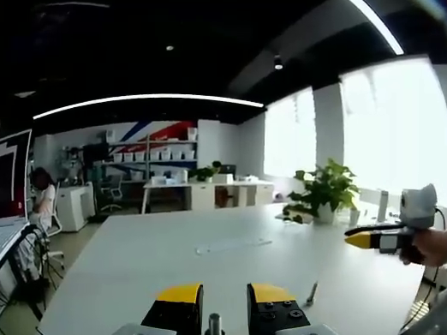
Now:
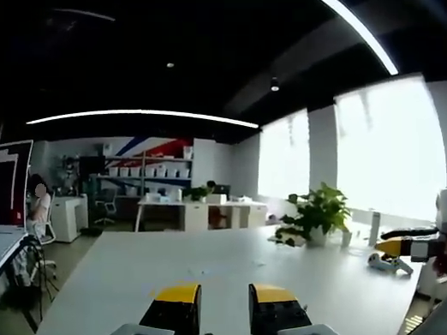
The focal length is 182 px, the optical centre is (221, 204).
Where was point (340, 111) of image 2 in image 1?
[345, 90]
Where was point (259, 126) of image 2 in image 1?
[263, 105]
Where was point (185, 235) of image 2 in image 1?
[191, 215]
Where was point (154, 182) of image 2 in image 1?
[159, 165]
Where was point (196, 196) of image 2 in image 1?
[202, 177]
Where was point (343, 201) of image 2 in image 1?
[351, 178]
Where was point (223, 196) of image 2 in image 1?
[230, 176]
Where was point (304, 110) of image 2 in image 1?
[309, 89]
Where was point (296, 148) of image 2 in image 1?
[302, 126]
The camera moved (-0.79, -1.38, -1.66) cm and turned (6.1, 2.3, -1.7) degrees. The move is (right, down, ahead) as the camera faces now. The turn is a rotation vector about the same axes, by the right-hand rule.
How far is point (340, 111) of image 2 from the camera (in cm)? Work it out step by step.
Match in image 1: (345, 90)
Lens distortion: too large to triangulate
Depth by eye ~ 211.9 cm
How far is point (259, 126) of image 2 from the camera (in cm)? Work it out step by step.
Match in image 1: (263, 105)
Lens distortion: too large to triangulate
Depth by eye ~ 420.8 cm
